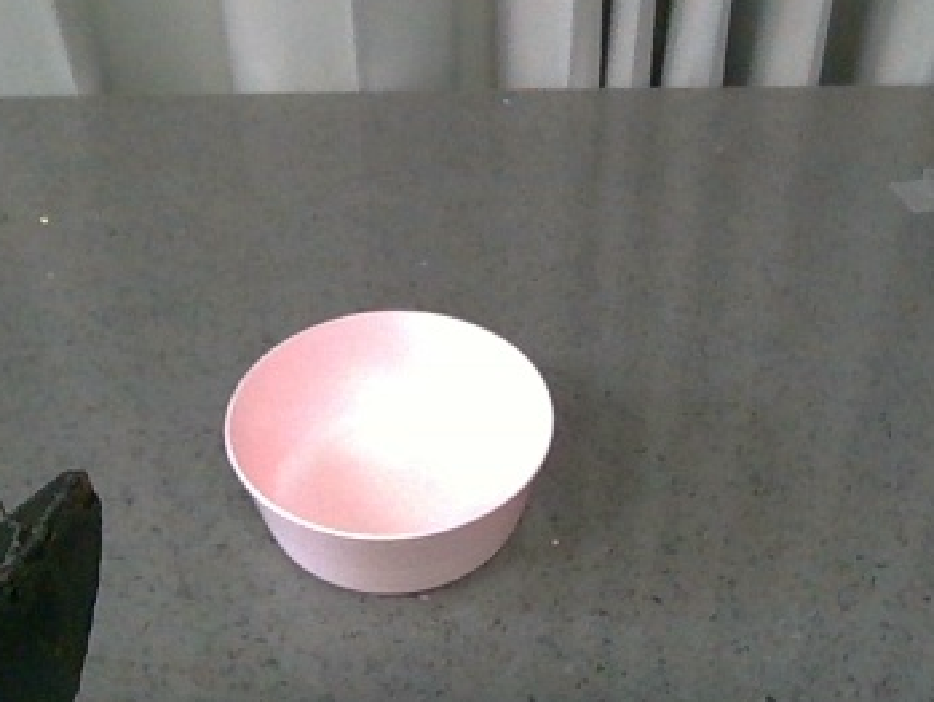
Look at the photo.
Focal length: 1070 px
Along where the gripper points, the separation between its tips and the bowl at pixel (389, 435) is 27.9cm.
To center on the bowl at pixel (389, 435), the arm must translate left.
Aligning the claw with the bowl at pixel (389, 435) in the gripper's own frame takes 3.6cm to the left and 22.0cm down.
